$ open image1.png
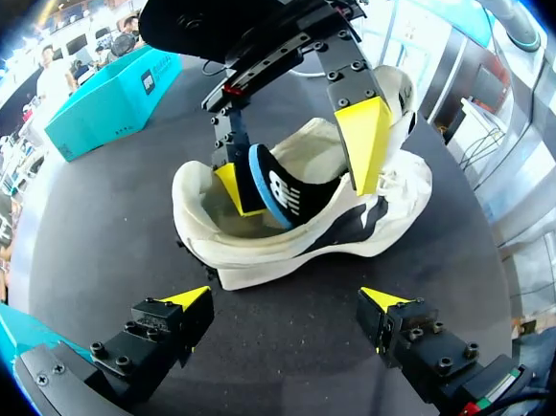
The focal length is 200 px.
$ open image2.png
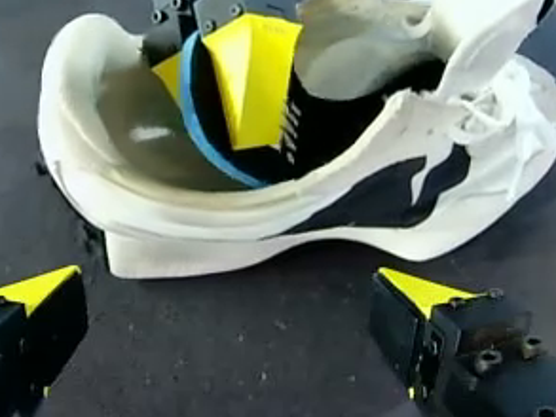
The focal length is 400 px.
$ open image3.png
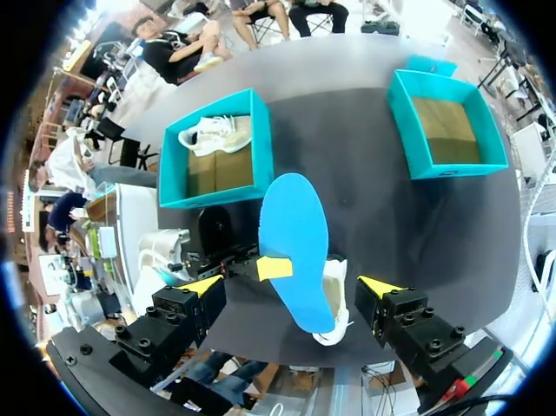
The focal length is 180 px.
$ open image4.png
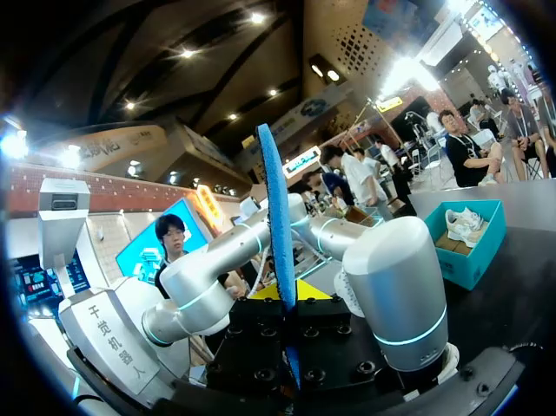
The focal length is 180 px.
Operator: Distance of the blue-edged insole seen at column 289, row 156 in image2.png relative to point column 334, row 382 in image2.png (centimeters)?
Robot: 12.4 centimetres
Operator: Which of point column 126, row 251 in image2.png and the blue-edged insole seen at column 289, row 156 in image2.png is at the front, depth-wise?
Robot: The blue-edged insole seen at column 289, row 156 in image2.png
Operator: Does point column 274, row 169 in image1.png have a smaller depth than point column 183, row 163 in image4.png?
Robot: Yes
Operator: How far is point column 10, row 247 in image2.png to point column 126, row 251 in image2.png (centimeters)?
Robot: 7.6 centimetres
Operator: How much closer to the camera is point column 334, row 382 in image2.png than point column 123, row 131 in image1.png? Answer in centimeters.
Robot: 12.5 centimetres
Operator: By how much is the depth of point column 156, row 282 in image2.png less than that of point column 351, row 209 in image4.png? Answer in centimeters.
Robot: 138.6 centimetres
